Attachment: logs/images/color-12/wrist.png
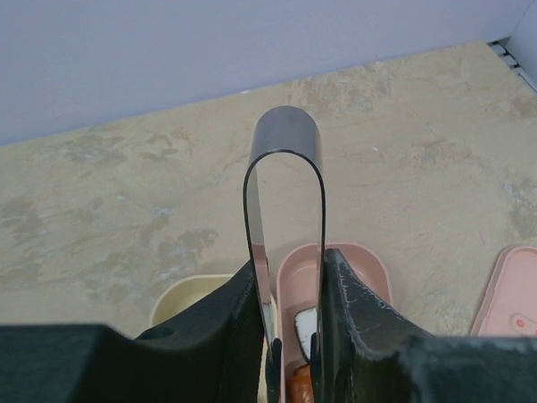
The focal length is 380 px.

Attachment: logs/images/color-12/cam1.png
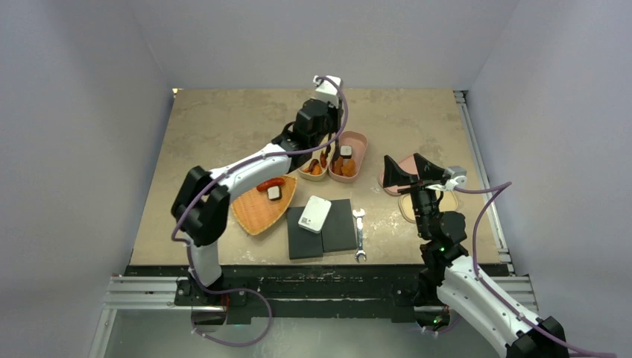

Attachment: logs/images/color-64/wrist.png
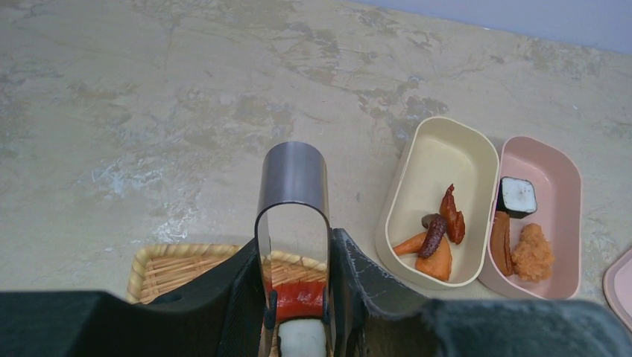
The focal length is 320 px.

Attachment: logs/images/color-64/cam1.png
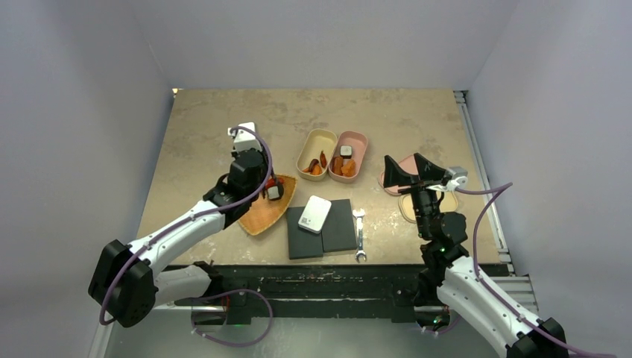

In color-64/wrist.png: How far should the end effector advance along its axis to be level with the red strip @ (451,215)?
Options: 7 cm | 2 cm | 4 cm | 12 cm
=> 12 cm
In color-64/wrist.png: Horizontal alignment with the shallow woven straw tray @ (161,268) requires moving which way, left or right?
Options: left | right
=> left
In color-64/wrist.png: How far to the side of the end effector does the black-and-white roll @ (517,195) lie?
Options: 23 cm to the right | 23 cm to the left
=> 23 cm to the right
